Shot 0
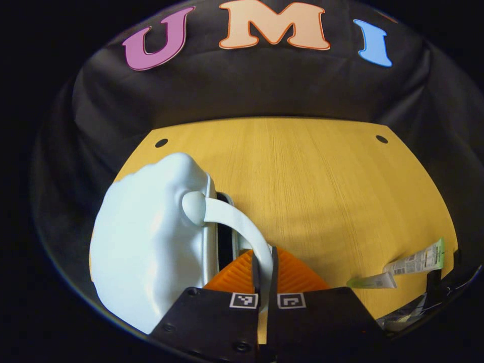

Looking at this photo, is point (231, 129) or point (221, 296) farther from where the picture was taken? Point (231, 129).
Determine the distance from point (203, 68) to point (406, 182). Roughly 32.4 inches.
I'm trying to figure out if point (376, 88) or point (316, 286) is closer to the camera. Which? Point (316, 286).
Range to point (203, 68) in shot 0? Roughly 16.5 inches.
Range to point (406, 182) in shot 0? Roughly 12.6 inches.
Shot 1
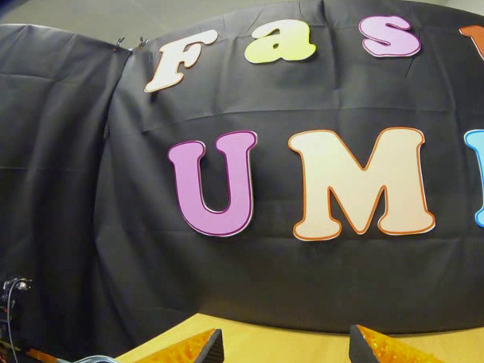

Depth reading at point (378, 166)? Roughly 22.4 inches.
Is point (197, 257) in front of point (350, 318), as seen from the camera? No.
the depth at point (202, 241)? Roughly 27.9 inches.
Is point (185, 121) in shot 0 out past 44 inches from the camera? No.
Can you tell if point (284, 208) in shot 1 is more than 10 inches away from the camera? Yes.
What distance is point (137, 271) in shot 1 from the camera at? Roughly 30.9 inches.
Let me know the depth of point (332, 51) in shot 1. Roughly 26.7 inches.
